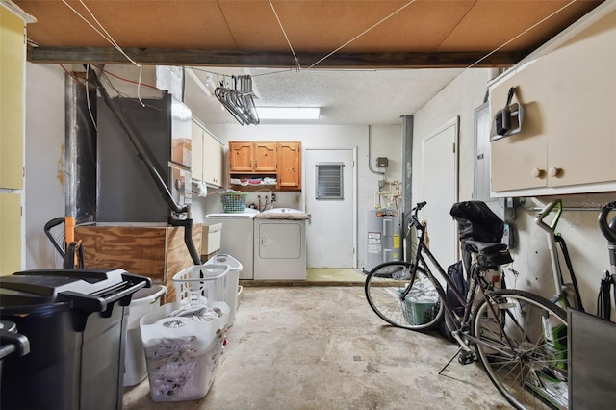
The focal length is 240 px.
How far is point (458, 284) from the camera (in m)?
1.854
